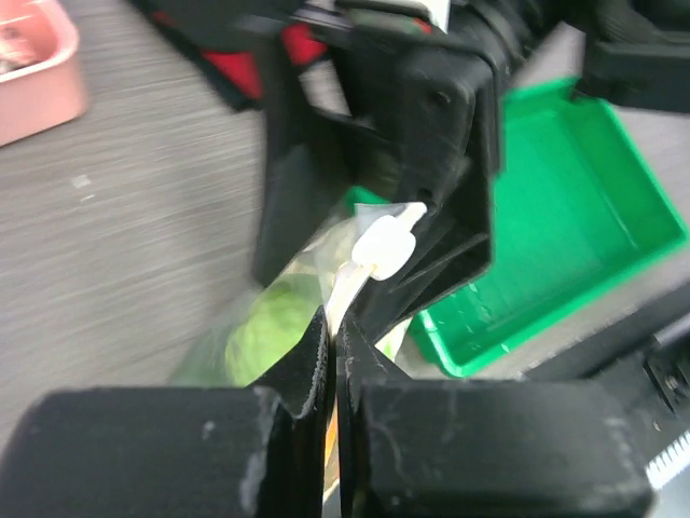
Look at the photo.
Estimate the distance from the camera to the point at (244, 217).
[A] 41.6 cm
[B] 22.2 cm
[A]
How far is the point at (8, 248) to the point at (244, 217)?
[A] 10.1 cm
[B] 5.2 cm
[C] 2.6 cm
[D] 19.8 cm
[D]
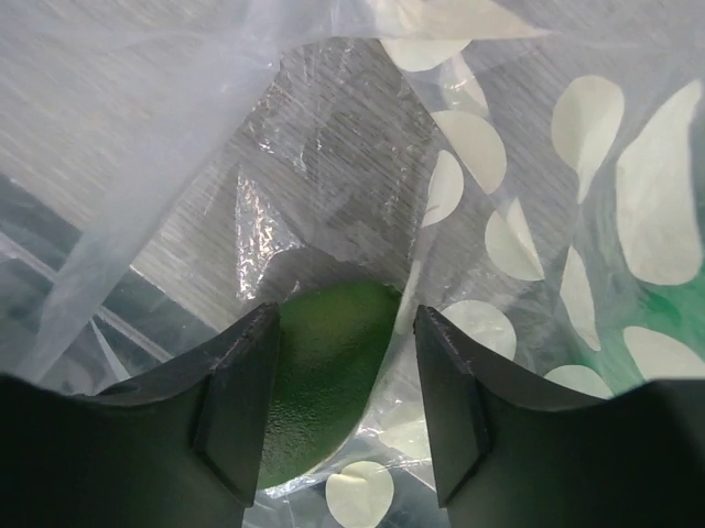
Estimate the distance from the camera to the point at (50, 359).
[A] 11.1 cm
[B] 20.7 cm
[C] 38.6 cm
[B]
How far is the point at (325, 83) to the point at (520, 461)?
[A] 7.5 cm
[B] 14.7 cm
[B]
